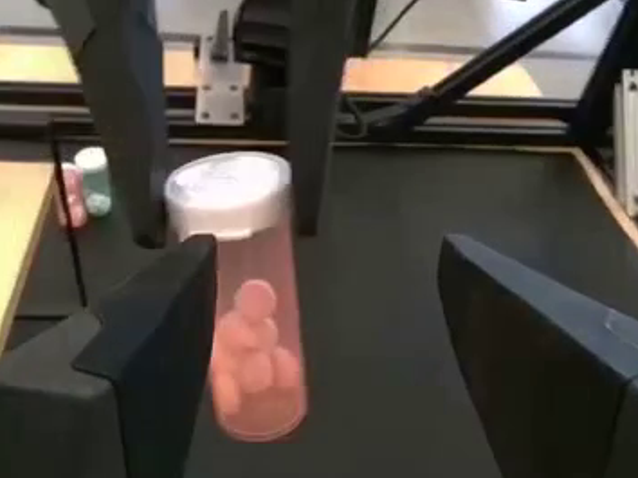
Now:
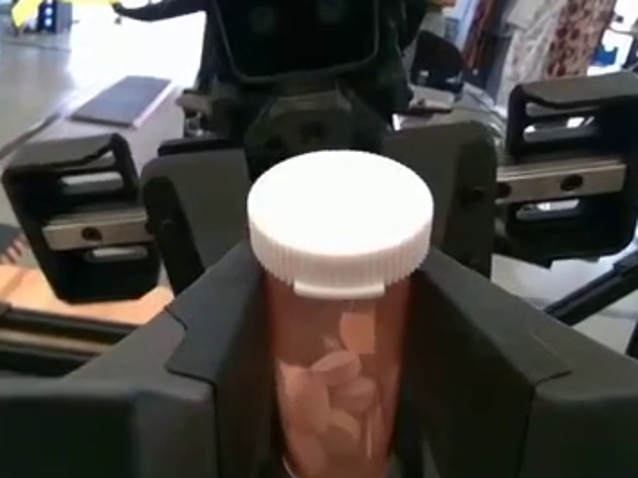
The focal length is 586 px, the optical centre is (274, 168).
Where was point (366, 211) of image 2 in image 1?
moved
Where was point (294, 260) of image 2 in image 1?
moved
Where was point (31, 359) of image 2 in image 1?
[17, 126]
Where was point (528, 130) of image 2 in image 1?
moved
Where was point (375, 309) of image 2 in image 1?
moved
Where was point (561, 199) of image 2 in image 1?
moved
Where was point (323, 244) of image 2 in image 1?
moved
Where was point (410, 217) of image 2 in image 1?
moved
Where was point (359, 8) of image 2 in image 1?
moved
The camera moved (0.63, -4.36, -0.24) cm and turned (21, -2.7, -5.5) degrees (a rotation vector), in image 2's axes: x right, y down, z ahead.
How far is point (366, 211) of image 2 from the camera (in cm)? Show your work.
Match in image 1: it moved, so can't triangulate
Estimated depth: about 8.3 cm
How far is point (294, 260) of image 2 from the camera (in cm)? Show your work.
Match in image 1: it moved, so can't triangulate
Estimated depth: about 7.9 cm
